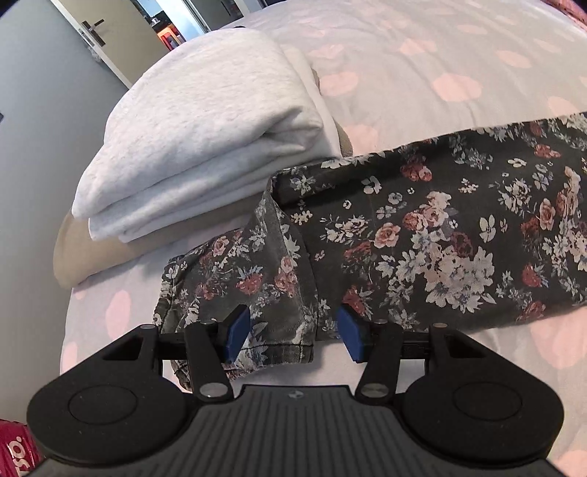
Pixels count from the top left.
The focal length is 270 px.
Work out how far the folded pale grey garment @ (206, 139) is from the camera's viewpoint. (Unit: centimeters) ~19.3 centimeters.
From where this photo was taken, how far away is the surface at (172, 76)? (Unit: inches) ~9.7 inches.
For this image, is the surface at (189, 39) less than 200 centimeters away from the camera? No.
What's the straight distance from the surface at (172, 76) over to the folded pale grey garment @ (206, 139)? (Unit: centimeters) ~14.1 centimeters.
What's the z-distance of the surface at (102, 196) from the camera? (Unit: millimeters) ~205 millimeters.
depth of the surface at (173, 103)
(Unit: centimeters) ~20.1 centimeters.
